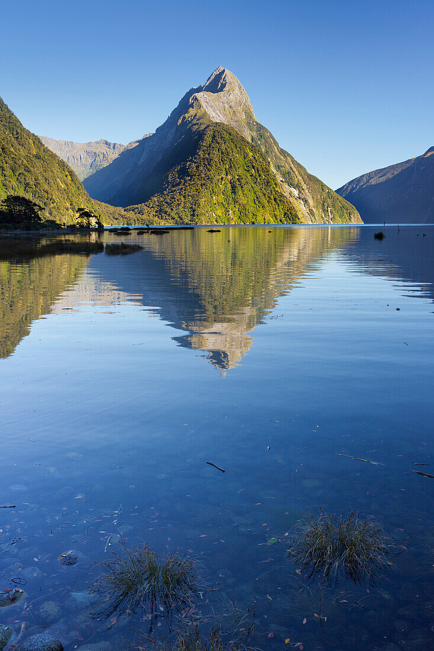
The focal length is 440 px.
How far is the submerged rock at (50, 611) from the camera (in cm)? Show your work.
Opposite edges: (38, 611), (60, 611)
Actual size ≈ 26.0 cm
Size in the image = 60 - 38 = 22 px
Depth = focal length × actual size / size in the image = 440 × 26.0 / 22 = 520.0 cm
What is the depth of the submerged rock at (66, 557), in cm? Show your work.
Opposite edges: (58, 558), (77, 558)
Actual size ≈ 27.7 cm
Size in the image = 77 - 58 = 19 px
Depth = focal length × actual size / size in the image = 440 × 27.7 / 19 = 641.5 cm
